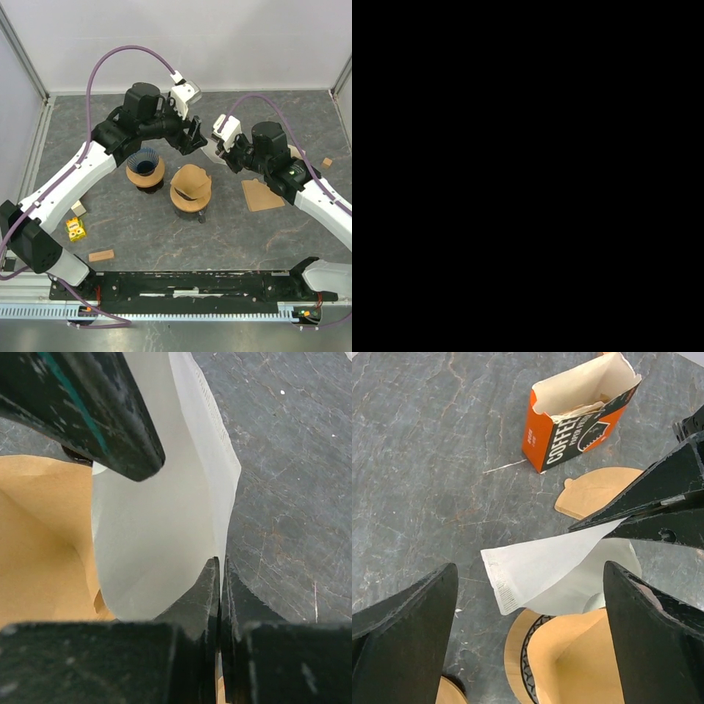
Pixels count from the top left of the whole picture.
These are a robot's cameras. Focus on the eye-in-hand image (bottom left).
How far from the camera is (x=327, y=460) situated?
0.425 meters

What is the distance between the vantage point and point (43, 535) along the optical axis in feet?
0.809

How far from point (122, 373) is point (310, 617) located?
38.3 centimetres

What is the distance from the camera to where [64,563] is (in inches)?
9.94

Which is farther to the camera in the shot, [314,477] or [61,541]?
[314,477]

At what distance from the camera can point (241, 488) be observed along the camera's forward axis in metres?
0.401

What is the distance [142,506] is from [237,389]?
1.211 ft

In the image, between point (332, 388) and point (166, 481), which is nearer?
point (166, 481)

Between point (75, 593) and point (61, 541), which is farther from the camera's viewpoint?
point (61, 541)

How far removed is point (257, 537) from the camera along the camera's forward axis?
38.8 centimetres

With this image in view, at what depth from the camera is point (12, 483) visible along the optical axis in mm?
204

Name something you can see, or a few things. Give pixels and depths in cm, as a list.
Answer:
- brown filter [17, 535]: 22.3 cm
- white filter [157, 535]: 14.1 cm

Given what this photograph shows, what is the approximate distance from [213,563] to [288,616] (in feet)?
0.908

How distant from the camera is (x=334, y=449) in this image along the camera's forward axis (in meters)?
0.430

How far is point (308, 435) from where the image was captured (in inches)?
16.98

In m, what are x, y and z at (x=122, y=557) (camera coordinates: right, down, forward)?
(-0.023, 0.013, 0.145)

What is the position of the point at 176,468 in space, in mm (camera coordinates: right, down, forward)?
(1, -23, 128)

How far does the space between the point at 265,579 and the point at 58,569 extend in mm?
236
